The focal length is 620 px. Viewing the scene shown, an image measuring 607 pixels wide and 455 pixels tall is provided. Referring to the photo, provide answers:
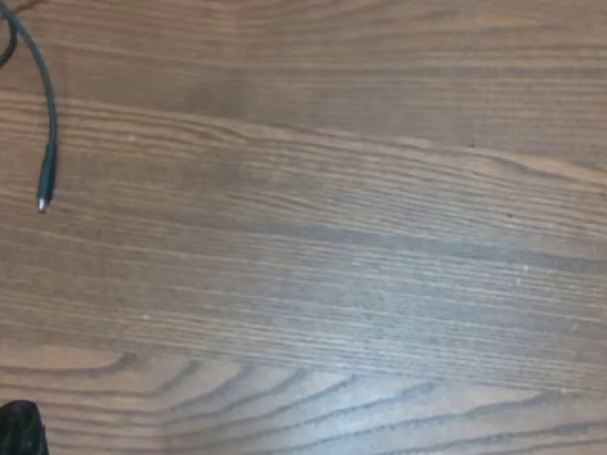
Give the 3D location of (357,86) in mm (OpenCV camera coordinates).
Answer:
(39, -101, 439)

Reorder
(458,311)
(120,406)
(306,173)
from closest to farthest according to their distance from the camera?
(120,406) < (458,311) < (306,173)

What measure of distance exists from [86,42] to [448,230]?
281 mm

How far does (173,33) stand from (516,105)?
0.830ft

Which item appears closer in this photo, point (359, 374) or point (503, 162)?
point (359, 374)

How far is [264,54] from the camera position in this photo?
44.4 centimetres

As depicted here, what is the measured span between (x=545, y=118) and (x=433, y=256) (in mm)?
141

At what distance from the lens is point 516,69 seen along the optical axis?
1.481ft

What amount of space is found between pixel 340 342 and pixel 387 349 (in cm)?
3.0

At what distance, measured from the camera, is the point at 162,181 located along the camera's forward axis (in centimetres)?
40.7

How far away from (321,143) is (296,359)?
5.76 inches

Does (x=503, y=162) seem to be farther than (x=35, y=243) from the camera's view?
Yes

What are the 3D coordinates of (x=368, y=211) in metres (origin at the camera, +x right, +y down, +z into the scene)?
(0.044, -0.011, 0.407)

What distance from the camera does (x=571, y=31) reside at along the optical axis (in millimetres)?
467

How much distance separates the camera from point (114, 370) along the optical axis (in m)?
0.36

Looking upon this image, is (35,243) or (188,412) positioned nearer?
(188,412)

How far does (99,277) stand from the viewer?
0.38m

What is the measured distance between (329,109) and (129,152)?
0.14 meters

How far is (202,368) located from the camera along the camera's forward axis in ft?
1.21

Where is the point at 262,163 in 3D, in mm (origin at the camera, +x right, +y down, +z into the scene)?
(-26, -42, 414)

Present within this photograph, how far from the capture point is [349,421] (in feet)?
1.18

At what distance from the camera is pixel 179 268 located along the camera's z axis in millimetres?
388

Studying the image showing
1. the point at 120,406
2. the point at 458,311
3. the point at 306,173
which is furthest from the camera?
the point at 306,173
